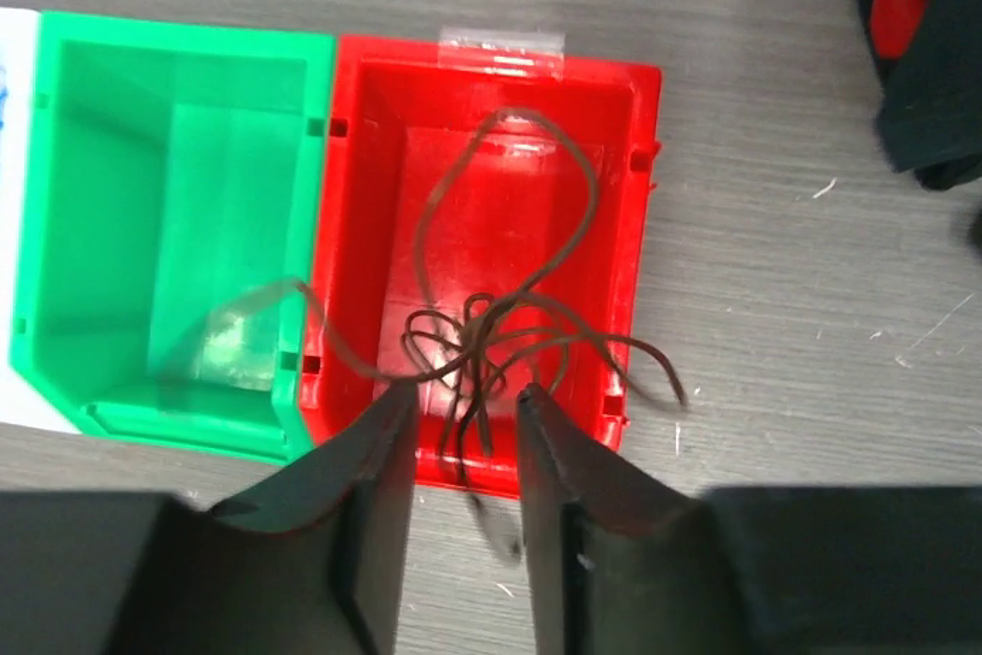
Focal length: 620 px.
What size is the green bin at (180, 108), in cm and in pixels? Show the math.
Actual size ≈ 18.0 cm
Edge pixels: (156, 442), (191, 26)
Apparent size = √((191 - 156)² + (442 - 26)²) = 417 px
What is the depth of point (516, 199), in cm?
29.8
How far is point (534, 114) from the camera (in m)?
0.256
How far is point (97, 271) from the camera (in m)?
0.271
